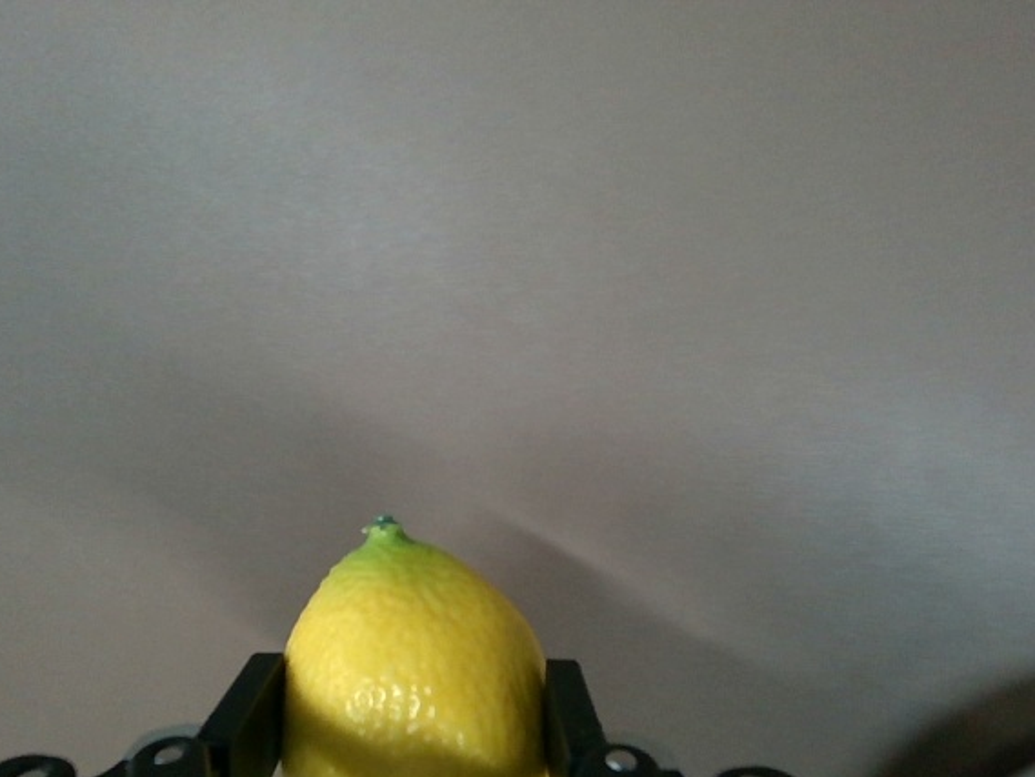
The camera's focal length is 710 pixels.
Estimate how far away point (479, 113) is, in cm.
22.7
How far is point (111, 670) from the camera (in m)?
0.271
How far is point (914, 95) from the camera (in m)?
0.209
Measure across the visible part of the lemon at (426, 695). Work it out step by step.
Real size ≈ 5.2 cm
Opposite edges: (286, 695), (541, 695)
Size in pixels = 541 − 286 = 255 px
